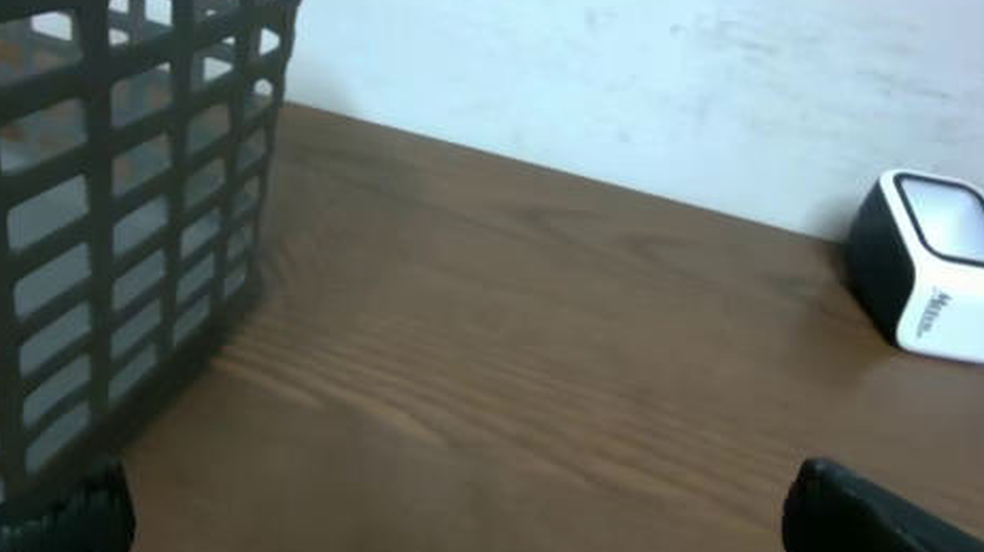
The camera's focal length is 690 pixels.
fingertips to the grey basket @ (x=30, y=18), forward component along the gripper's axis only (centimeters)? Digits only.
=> 9.8
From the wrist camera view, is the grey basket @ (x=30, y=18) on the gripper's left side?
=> Yes
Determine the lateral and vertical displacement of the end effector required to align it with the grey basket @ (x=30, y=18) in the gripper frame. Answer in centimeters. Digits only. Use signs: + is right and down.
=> (-9.9, -5.1)
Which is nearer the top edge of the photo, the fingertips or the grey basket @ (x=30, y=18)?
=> The grey basket @ (x=30, y=18)
